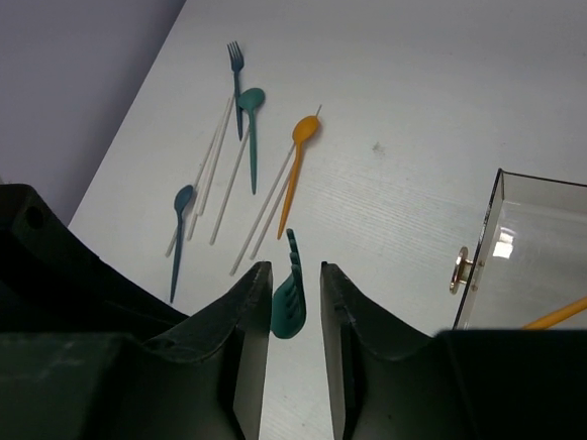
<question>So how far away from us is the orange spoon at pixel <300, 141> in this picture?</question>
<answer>About 53.6 cm</answer>
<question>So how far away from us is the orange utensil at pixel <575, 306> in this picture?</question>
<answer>About 36.7 cm</answer>
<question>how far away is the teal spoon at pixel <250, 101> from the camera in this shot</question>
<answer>About 60.0 cm</answer>
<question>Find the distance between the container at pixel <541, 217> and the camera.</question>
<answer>About 40.2 cm</answer>
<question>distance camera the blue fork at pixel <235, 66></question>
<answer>About 63.9 cm</answer>
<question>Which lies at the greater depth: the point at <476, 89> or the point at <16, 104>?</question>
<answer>The point at <16, 104></answer>
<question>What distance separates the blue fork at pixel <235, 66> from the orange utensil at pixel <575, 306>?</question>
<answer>About 55.6 cm</answer>
